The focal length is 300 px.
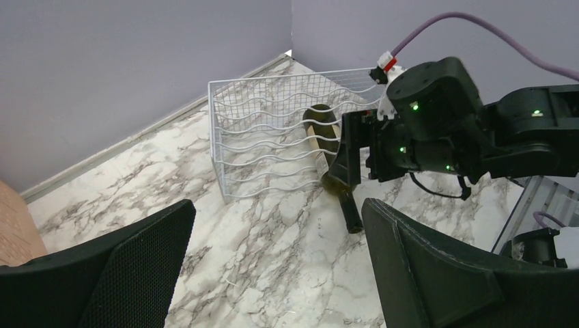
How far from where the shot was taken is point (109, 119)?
63.8 cm

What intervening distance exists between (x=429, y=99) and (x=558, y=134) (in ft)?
0.35

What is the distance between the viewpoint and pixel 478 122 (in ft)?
0.88

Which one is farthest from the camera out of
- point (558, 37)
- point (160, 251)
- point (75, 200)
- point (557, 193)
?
point (557, 193)

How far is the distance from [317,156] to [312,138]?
4.6 cm

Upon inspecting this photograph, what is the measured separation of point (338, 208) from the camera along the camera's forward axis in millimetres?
592

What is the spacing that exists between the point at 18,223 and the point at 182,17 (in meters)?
0.49

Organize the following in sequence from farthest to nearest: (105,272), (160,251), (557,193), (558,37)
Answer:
(557,193) > (558,37) > (160,251) > (105,272)

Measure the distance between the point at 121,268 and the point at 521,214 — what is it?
2.391 feet

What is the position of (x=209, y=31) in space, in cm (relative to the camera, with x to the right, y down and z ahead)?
(-19.9, -32.5, 70.4)

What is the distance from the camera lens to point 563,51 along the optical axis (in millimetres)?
511

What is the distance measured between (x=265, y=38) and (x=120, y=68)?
0.41m

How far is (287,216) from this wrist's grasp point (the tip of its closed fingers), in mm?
435

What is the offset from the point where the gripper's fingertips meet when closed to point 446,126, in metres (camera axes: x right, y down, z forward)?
(0.153, -0.058, 0.129)

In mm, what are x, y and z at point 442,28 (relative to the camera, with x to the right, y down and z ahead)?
(318, -295, 621)

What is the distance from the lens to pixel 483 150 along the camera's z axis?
27.9 centimetres

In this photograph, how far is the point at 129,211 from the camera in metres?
0.57

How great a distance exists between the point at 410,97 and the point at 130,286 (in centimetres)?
26.2

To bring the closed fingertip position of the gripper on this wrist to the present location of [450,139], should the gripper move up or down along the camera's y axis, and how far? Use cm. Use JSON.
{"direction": "up", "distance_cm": 4.6}

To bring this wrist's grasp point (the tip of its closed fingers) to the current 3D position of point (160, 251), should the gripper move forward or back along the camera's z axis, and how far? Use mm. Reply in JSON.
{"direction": "back", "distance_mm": 38}

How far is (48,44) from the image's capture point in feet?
1.60

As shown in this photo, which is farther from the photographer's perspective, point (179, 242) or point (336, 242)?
point (336, 242)

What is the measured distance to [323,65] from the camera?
2.978 feet

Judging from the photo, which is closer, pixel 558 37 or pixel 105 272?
pixel 105 272

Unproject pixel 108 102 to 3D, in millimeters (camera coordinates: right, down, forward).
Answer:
(-387, -137, 619)

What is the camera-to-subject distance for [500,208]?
1.984 feet

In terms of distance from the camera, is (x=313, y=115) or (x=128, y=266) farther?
(x=313, y=115)
